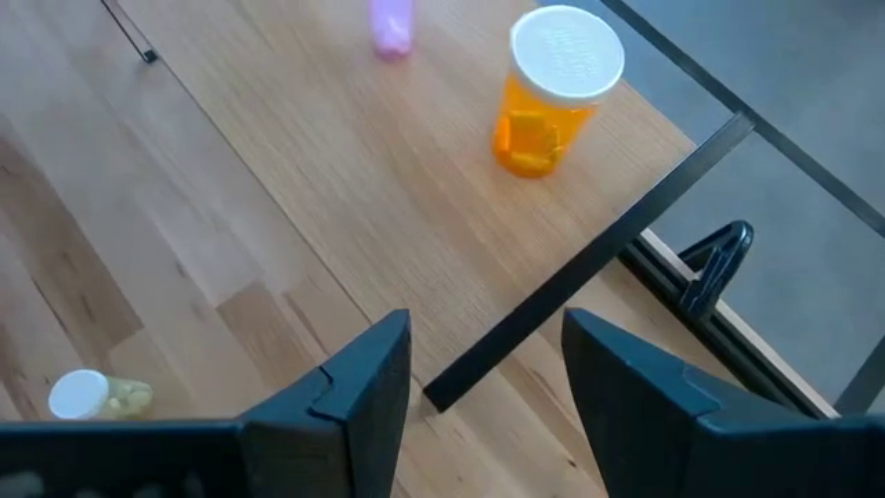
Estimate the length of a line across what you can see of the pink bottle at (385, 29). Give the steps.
Real span ≈ 2.1 cm
Edges: (371, 29), (411, 29)
Span in the image = 411 - 371 = 40 px
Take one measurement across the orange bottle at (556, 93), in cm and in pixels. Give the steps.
Real span ≈ 3.9 cm
Edges: (504, 85), (598, 101)
Span in the image = √((598 - 504)² + (101 - 85)²) = 95 px
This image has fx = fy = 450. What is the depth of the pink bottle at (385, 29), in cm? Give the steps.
Depth = focal length · real span / span in the image = 450 · 2.1 / 40 = 23.6 cm
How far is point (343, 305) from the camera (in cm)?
34.2
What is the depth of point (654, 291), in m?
0.371
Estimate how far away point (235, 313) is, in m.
0.332
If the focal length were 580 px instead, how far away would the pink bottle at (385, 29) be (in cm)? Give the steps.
Depth = focal length · real span / span in the image = 580 · 2.1 / 40 = 30.4 cm
